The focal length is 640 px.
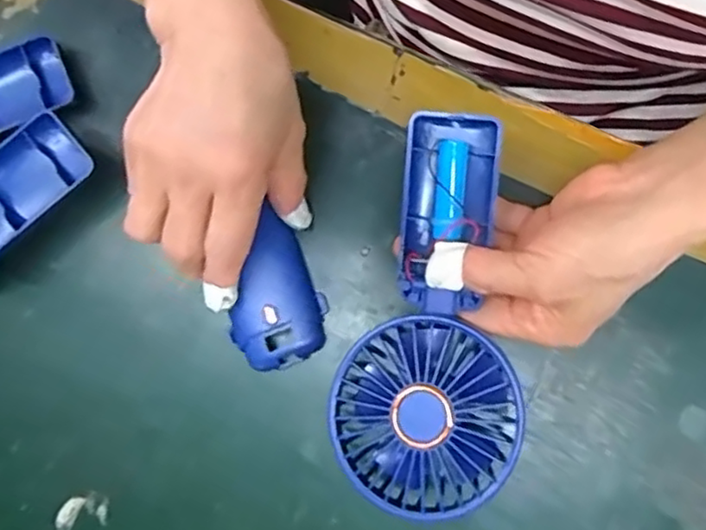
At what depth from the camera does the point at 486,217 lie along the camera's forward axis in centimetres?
30.2

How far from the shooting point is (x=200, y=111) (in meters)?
0.278

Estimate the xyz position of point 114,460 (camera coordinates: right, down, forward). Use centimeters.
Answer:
(-11.9, 9.7, 35.5)

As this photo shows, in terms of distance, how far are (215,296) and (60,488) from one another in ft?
0.427

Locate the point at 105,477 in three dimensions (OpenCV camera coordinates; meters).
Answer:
(-0.123, 0.105, 0.355)

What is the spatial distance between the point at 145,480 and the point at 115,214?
0.140 meters

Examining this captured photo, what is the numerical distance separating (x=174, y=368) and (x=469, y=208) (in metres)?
0.177

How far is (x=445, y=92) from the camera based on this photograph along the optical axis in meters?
0.348

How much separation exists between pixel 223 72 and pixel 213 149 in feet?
0.112

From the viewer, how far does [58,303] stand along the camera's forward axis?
1.220 feet

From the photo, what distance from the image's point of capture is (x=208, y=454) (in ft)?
1.133

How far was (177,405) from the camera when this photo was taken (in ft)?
1.158

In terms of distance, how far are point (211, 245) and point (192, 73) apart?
78mm

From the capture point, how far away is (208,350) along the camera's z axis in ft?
1.158

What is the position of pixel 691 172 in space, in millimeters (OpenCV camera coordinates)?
(142, -39, 255)

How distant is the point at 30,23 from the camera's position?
38.2 cm

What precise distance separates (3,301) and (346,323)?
0.189 metres

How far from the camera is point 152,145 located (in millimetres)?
286
